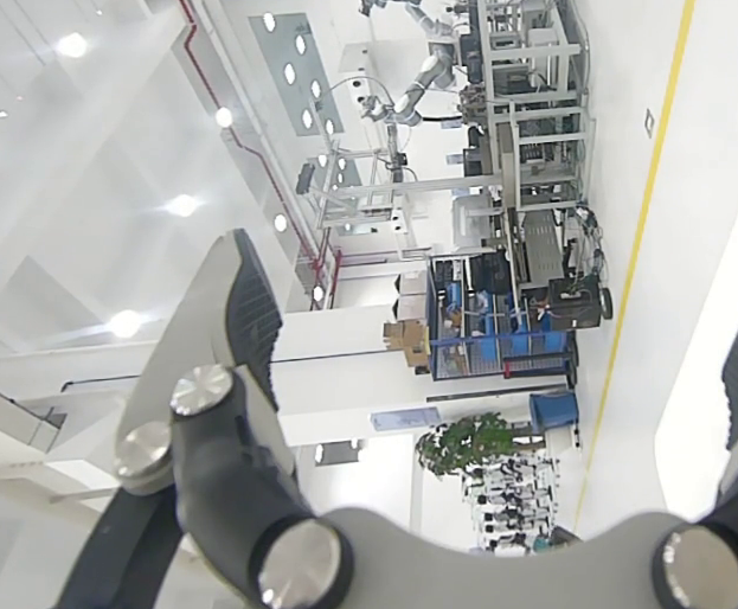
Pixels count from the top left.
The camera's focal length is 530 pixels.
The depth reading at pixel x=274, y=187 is 7.24 metres.
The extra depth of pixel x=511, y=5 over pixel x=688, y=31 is 1.87 metres.
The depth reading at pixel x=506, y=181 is 4.20 metres.
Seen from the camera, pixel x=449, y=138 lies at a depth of 4.98 metres.
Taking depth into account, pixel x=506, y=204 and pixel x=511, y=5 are 1.64 metres apart.
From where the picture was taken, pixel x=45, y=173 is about 4.50 metres away.
